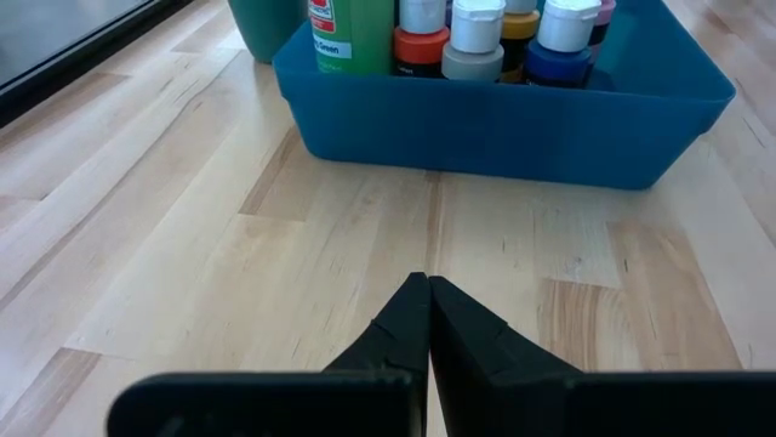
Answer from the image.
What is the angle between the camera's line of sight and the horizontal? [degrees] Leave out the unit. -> 47
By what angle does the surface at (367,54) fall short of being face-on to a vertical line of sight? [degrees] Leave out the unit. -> 89
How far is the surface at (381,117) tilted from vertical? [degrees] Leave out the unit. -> 7
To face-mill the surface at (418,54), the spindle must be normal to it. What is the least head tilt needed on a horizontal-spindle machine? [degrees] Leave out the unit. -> 0
